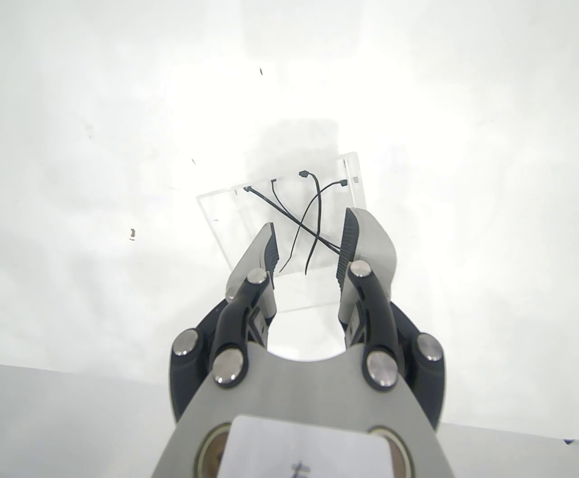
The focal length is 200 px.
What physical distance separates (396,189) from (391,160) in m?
0.021

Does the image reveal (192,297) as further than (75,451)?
No

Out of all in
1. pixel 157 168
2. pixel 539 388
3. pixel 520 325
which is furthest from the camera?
pixel 539 388

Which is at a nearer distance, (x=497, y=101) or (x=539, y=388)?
(x=497, y=101)

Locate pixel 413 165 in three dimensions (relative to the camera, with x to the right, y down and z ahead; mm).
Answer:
(73, -40, 138)

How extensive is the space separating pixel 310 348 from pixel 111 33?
0.292 meters

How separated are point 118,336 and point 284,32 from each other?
12.92 inches

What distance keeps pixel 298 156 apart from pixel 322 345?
19.0 cm

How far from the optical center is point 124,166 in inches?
5.99

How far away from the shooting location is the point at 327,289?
18.3cm

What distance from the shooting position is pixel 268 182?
0.489 ft

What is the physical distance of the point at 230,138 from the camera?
13.9cm

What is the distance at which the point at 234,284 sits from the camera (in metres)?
0.089

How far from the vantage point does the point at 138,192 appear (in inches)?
6.28

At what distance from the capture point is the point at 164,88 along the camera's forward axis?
130mm

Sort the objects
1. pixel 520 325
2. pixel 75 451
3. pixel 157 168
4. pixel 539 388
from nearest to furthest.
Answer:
pixel 157 168
pixel 520 325
pixel 539 388
pixel 75 451

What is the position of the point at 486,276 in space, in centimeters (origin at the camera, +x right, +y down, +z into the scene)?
(14.8, 4.3, 16.7)

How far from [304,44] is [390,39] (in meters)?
0.048

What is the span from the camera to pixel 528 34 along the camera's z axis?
10.8 centimetres

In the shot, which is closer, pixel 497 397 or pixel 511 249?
pixel 511 249

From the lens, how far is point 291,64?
0.397ft

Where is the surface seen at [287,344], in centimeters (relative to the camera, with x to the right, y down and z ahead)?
(-2.1, 13.0, 21.6)

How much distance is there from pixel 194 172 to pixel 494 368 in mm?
338
